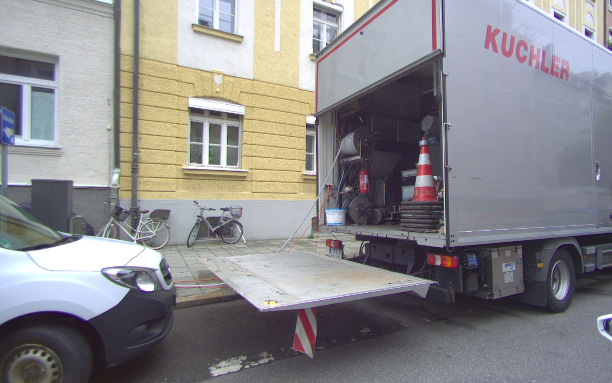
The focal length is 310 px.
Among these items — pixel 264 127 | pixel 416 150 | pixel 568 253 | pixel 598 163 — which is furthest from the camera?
pixel 264 127

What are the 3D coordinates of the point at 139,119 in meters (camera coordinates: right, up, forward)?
(-4.28, 1.79, 7.94)

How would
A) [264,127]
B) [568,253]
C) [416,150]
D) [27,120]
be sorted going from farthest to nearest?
1. [264,127]
2. [27,120]
3. [568,253]
4. [416,150]

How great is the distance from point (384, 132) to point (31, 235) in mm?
5026

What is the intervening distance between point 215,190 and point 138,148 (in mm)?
2169

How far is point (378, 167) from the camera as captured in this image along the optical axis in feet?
19.5

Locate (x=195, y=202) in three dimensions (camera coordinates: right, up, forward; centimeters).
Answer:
(-307, -24, 855)

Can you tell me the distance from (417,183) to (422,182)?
1.9 inches

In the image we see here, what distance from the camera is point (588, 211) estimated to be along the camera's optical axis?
472 cm

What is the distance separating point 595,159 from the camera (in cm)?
496

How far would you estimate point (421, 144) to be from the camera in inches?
142

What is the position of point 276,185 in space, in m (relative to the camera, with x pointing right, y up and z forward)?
(-0.99, 0.25, 9.78)

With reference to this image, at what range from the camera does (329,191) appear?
17.6 ft

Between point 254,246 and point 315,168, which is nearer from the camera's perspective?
point 315,168

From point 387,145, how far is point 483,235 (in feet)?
9.43

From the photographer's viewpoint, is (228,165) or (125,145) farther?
(228,165)

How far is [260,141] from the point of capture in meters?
9.49

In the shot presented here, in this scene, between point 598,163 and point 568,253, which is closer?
point 568,253

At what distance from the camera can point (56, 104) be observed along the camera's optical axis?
7204mm

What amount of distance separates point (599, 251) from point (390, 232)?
389 cm

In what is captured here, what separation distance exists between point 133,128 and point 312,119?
5.05 meters

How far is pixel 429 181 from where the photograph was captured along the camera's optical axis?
354 centimetres

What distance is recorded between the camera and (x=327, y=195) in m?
5.39
